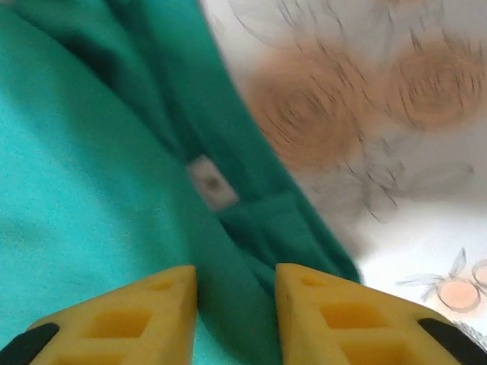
Tell me how much farther the gripper must advance to line up with the teal t-shirt @ x=78, y=94. [millimeters] A rough figure will do. 40 mm
If I wanted my jaws lined up with the teal t-shirt @ x=78, y=94, how far would I slide sideways in millimeters? A rough figure will do. left: 49 mm
How far would the fingers have to move in a straight line to touch the small white tag @ x=214, y=188 in millimeters? A rough figure will do. 46 mm
